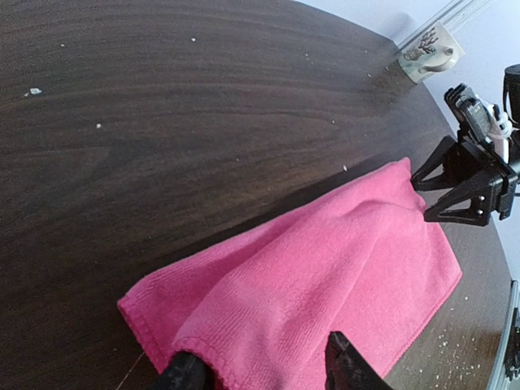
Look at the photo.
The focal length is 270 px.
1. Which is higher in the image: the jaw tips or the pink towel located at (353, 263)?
the pink towel located at (353, 263)
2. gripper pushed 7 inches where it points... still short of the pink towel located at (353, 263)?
nope
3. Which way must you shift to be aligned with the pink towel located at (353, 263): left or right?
right
